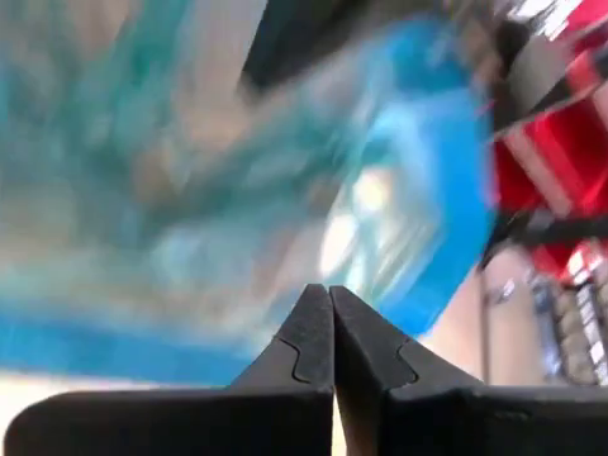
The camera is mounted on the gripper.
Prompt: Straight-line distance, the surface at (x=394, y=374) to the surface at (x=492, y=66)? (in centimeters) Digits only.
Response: 16.0

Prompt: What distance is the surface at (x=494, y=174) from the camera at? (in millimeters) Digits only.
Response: 2153

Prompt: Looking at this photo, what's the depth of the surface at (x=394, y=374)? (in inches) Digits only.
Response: 2.4

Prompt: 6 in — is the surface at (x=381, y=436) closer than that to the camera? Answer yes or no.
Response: yes

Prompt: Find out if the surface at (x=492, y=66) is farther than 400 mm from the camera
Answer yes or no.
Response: no

